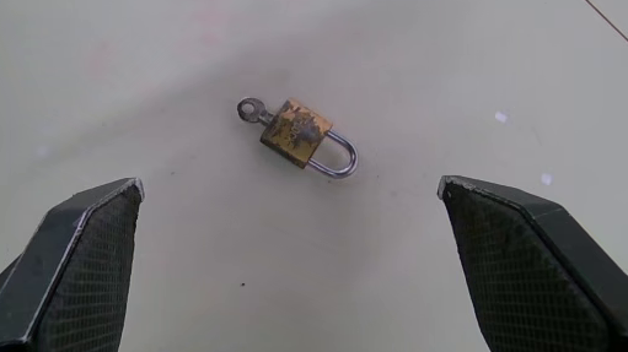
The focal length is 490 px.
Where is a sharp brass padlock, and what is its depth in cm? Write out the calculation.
Location: (296, 129)
Endpoints: (244, 99), (354, 169)
Size in the image = sqrt((354 - 244)^2 + (169 - 99)^2) = 130 px
Real size ≈ 5.6 cm
Depth = focal length * real size / size in the image = 490 * 5.6 / 130 = 21.1 cm
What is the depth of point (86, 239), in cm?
7.2
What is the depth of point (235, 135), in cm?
20.6
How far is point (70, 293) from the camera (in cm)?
6.5
